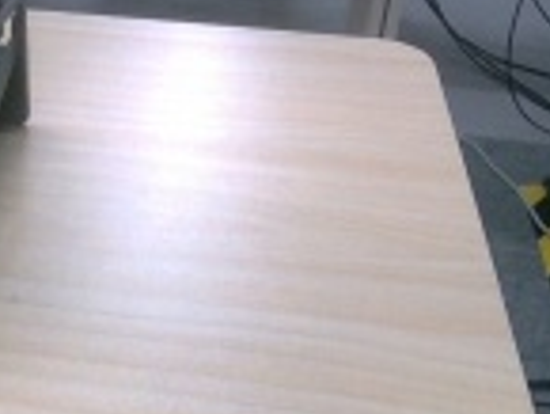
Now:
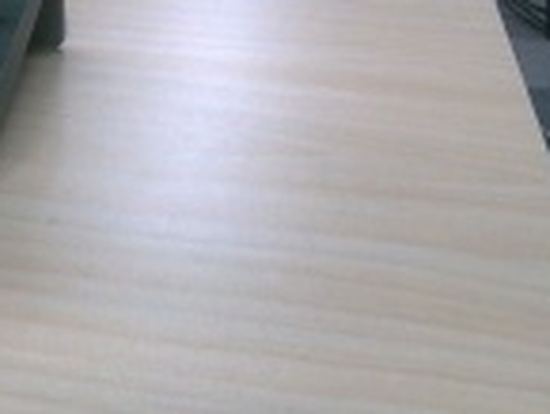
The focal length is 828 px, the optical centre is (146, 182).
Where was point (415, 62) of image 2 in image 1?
[362, 138]
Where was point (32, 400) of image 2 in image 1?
out of view
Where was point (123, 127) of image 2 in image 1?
[83, 204]
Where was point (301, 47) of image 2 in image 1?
[255, 123]
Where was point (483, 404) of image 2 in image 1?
out of view
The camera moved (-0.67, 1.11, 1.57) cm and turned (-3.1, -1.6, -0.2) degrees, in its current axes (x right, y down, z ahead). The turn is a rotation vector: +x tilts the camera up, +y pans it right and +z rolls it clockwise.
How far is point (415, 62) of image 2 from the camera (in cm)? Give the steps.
In image 1: (362, 138)
Lens distortion: small
Corrected for the turn = (362, 138) rotated by (3.1, 1.6, 0.2) degrees = (388, 93)
Shift in y = 93 - 62 = 31 px
Pixels from centre = 93 - 182 = -89 px
Depth = (focal length * move down - pixels from centre * move ahead) / shift = (828 * 1.11 - (-89) * 1.57) / 31 = (919.08 - (-139.73)) / 31 = 1058.81 / 31 = 34.2 cm
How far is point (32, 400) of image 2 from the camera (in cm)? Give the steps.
In image 1: out of view, so can't triangulate
Depth: about 20.0 cm
